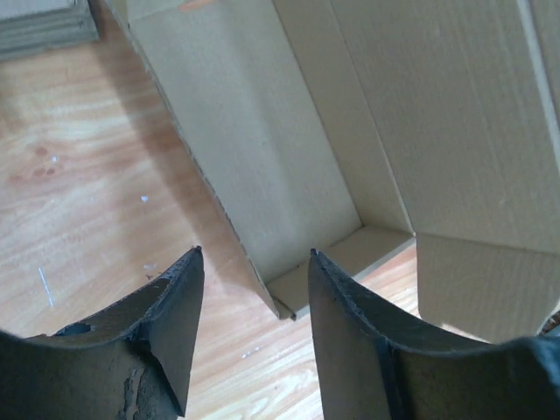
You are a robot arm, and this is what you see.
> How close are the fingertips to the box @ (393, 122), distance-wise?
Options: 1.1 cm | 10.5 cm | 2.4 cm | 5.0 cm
10.5 cm
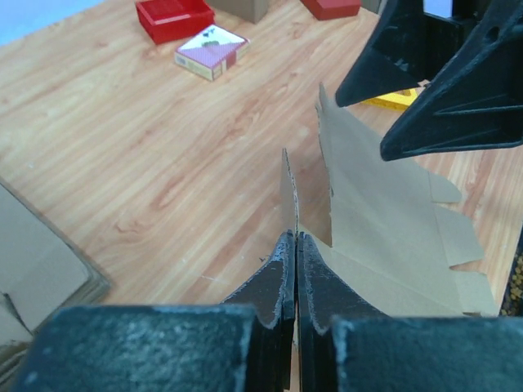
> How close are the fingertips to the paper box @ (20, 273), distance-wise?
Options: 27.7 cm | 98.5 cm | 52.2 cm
27.7 cm
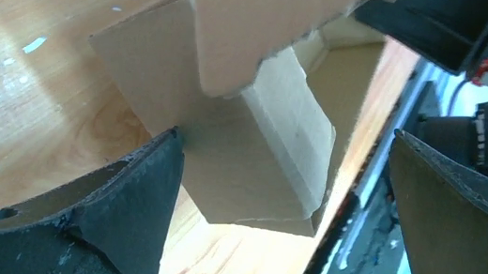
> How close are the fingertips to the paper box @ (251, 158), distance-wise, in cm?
1.5 cm
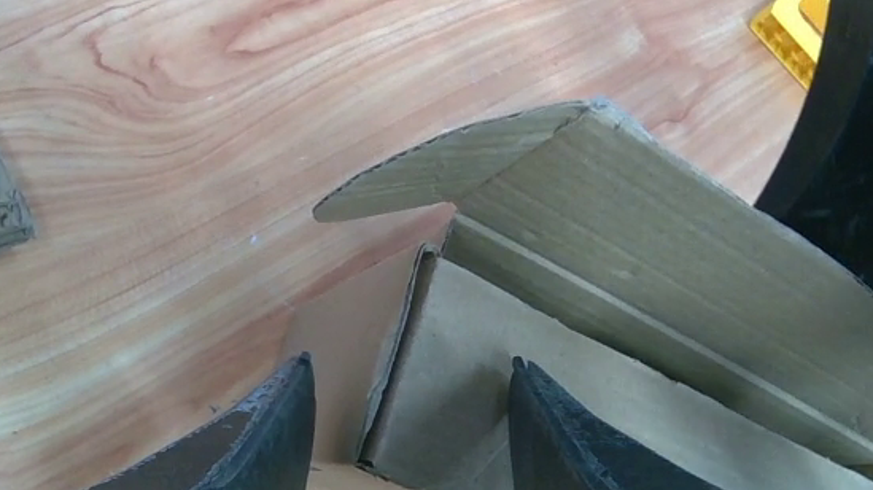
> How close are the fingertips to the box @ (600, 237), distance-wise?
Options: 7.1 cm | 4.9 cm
4.9 cm
